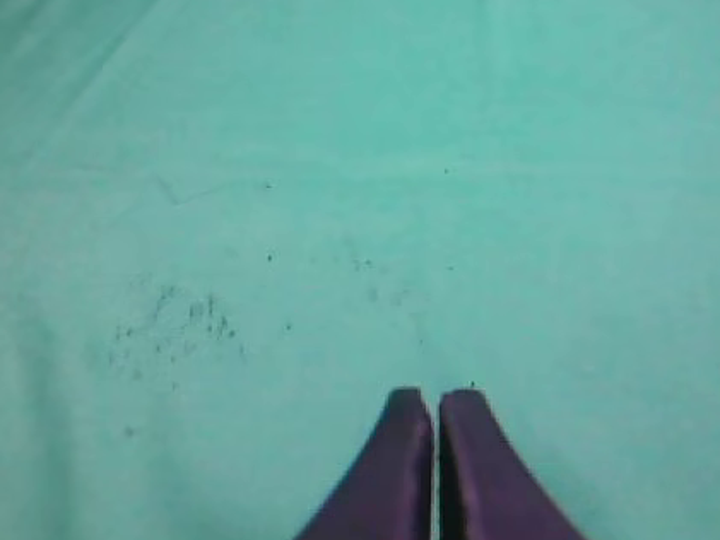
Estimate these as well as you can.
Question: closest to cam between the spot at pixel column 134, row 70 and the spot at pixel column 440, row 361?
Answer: The spot at pixel column 440, row 361

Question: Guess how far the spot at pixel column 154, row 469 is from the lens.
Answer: About 29.6 centimeters

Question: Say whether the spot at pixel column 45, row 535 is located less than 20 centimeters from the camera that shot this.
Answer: No

